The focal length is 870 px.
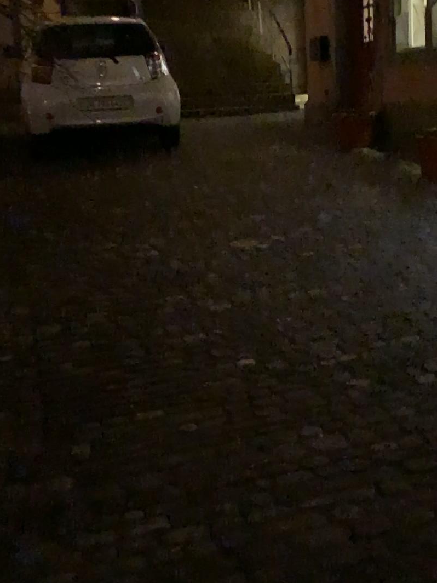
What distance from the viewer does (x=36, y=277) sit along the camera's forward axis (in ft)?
16.2

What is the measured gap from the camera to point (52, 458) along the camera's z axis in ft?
9.79

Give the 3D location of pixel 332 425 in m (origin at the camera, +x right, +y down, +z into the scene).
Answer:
(0.39, 0.46, 3.03)

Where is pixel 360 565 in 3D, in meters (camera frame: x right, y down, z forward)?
(0.36, 0.69, 2.25)

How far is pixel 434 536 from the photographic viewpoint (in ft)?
7.66

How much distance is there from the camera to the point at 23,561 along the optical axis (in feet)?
7.92

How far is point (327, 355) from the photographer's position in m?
3.63

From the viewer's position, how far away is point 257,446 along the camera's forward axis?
9.63ft

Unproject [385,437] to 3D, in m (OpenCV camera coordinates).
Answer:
(0.55, 0.48, 2.90)

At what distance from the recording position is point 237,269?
4836 millimetres

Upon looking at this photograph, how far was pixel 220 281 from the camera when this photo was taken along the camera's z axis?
15.3 feet

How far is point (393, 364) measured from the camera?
11.4ft
